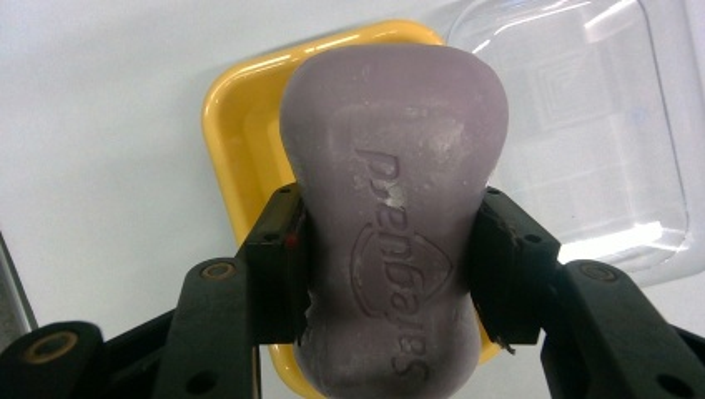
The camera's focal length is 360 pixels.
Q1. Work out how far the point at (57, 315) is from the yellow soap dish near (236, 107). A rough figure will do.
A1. 14 cm.

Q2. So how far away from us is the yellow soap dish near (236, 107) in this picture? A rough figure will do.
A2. 13 cm.

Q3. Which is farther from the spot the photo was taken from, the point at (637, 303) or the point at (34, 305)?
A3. The point at (34, 305).

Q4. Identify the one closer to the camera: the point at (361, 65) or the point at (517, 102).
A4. The point at (361, 65).

